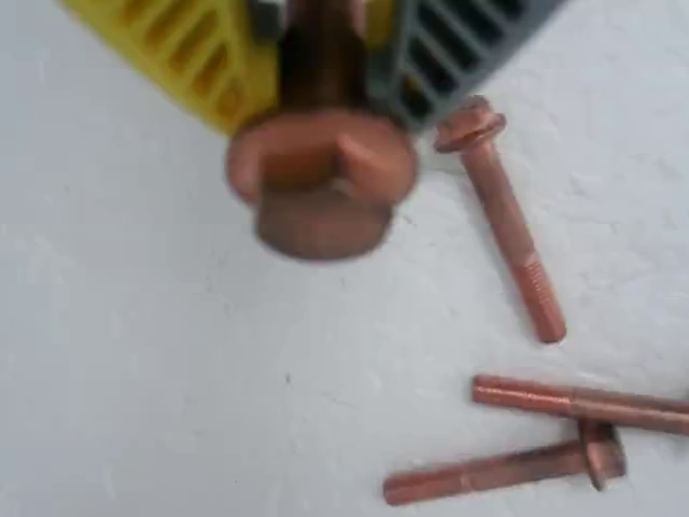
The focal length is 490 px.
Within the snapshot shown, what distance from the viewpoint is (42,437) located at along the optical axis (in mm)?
238

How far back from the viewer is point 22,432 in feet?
0.783

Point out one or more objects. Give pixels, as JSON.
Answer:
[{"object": "copper bolt", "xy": [323, 183]}]
